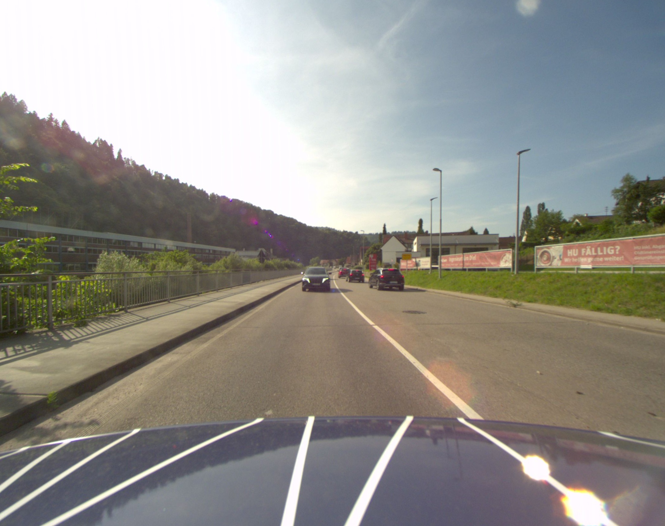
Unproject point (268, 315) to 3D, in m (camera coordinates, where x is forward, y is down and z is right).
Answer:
(10.13, 1.85, -2.32)

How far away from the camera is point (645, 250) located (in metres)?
10.0

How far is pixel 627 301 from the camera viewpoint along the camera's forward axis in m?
8.56

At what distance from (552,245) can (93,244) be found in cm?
8112

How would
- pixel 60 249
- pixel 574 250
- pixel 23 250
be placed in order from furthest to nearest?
pixel 60 249, pixel 574 250, pixel 23 250

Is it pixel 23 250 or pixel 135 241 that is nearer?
pixel 23 250

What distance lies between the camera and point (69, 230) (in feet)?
186

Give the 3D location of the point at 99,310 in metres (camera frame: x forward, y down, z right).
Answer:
(7.36, 1.28, -6.33)

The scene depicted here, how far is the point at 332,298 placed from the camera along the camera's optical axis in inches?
373

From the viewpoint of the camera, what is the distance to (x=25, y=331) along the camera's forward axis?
5.35m

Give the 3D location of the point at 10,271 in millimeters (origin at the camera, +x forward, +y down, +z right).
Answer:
(5842, 183, -7061)

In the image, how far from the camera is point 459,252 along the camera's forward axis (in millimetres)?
21224

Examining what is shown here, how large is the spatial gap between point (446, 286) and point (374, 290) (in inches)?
161

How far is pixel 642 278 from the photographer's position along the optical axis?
9028mm

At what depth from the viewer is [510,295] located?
10307 millimetres

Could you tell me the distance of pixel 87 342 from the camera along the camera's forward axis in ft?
17.6

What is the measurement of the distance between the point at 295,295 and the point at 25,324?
12.1 metres

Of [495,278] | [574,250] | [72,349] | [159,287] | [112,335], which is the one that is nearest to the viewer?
[72,349]

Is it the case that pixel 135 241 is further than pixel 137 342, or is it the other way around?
pixel 135 241

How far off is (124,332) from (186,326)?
1.34 metres

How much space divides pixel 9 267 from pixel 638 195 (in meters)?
80.0

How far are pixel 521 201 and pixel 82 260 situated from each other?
3079 inches

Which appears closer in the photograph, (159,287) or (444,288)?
(159,287)
